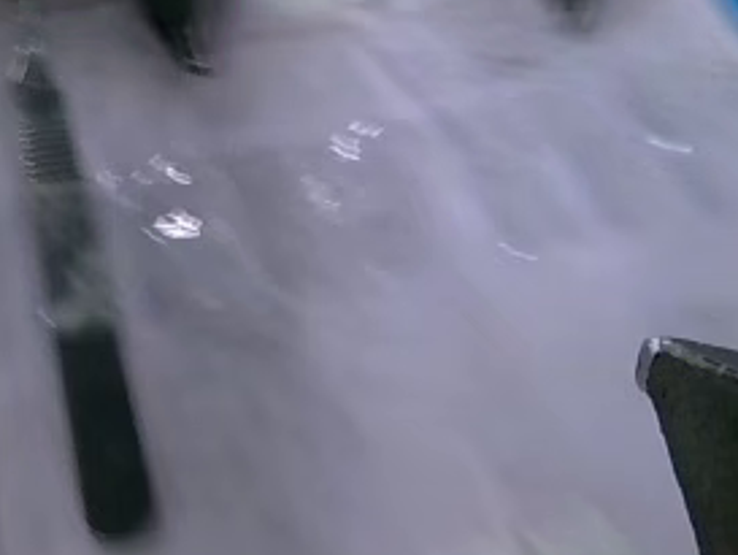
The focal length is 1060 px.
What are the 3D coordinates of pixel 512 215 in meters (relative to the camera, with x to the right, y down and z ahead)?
(0.026, -0.012, 0.209)

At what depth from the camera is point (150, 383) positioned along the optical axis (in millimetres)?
174

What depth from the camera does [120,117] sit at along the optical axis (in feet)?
0.679

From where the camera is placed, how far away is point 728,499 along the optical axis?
3.61 inches

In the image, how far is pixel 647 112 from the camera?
0.758 ft

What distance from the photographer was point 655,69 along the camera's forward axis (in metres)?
0.239

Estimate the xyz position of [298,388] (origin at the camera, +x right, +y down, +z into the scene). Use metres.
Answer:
(-0.012, 0.019, 0.179)

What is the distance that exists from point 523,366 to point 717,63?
0.311 ft

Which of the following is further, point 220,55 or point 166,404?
point 220,55

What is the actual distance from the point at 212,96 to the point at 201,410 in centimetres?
7.2

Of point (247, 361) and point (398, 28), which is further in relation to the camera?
point (398, 28)

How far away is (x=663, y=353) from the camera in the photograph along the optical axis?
0.105 metres

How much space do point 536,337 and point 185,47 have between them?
88mm

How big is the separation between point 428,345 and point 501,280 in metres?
0.021

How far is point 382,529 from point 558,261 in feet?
0.213

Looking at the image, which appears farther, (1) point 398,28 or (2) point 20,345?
(1) point 398,28

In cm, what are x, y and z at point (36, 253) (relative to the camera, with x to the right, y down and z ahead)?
(-6.1, -0.4, 18.9)

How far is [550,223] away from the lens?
8.25 inches

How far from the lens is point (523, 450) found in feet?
0.588

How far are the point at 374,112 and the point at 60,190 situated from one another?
6.5 cm

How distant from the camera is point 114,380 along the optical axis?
0.571 ft
